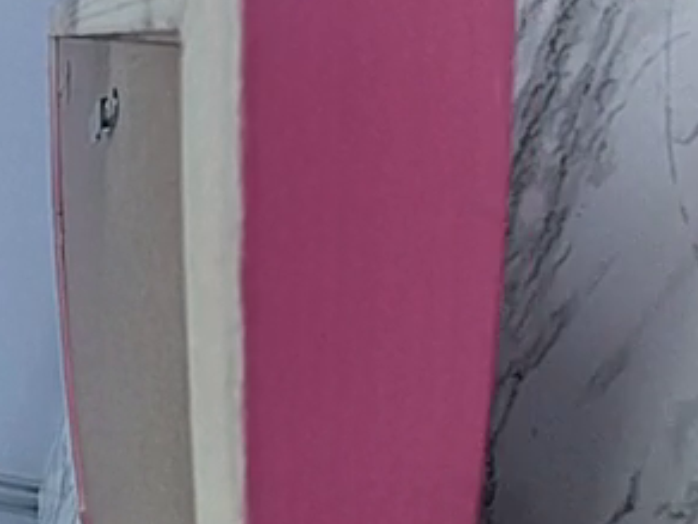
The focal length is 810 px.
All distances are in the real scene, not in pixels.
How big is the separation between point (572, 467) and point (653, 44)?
101mm

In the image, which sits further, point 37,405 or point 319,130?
point 37,405

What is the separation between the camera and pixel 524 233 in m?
0.210

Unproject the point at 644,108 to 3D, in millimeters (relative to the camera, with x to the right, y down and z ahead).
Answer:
(70, -36, 180)

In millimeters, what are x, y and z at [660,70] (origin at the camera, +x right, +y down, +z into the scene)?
(74, -44, 177)

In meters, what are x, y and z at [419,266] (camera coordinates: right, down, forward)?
(0.004, 0.000, 0.051)

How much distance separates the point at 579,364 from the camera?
18.0cm

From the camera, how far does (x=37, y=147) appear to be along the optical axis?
65.0 cm

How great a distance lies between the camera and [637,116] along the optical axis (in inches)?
7.12

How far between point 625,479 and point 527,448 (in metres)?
0.033

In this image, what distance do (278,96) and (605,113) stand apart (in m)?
0.163

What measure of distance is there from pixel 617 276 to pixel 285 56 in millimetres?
147

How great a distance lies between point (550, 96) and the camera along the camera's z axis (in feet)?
0.697

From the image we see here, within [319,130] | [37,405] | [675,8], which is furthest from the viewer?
[37,405]

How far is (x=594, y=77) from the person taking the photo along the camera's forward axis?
0.198 meters

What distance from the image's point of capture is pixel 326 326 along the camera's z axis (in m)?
0.050

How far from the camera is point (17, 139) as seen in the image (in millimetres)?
642

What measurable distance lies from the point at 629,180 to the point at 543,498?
0.076m

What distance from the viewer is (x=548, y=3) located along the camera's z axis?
0.221 m

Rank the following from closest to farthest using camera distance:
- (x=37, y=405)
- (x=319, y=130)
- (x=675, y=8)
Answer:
(x=319, y=130), (x=675, y=8), (x=37, y=405)

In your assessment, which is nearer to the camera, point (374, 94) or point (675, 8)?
point (374, 94)

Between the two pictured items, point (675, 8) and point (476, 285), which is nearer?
point (476, 285)

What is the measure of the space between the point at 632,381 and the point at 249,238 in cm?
13.8
